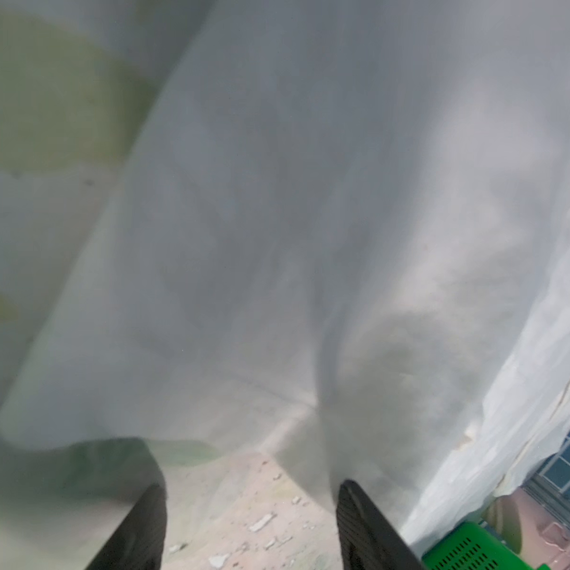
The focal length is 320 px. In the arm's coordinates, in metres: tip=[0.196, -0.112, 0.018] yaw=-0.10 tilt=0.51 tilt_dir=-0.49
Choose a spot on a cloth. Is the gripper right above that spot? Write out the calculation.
Cloth: pixel (414, 185)
Going straight down, the gripper lands at: (229, 459)
Offset right in the picture ≈ 0.051 m
Offset up in the picture ≈ 0.073 m
Picture right, in the arm's axes = (cos(yaw), sin(yaw)) = (cos(-0.10), sin(-0.10)) = (0.995, -0.100)
Picture up, in the arm's axes = (-sin(yaw), cos(yaw)) = (0.100, 0.995)
Move = offset right × picture right + offset up × picture up = 0.051 × (0.995, -0.100) + 0.073 × (0.100, 0.995) = (0.058, 0.068) m
New position = tip + move = (0.196, -0.112) + (0.058, 0.068) = (0.254, -0.044) m
Length of the move = √(0.058² + 0.068²) = 0.089 m
Lined up (within 0.02 m)? 0.089 ≥ 0.02, so no
